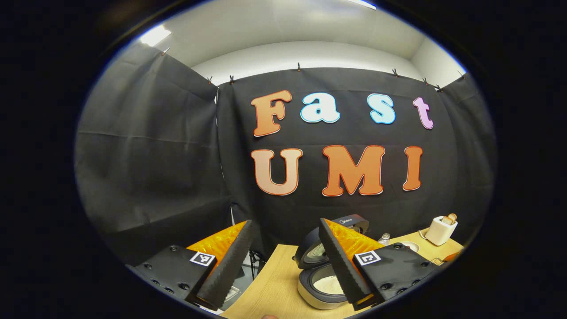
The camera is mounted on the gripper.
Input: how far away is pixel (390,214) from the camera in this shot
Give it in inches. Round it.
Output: Looks like 25 in.
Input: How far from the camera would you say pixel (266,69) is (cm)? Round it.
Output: It's about 86 cm away.
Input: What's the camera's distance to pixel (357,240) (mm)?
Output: Approximately 90 mm.
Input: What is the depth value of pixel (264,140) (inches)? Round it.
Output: Depth: 33 in.
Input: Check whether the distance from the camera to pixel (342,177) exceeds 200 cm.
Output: No.
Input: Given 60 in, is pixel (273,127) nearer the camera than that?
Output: Yes.
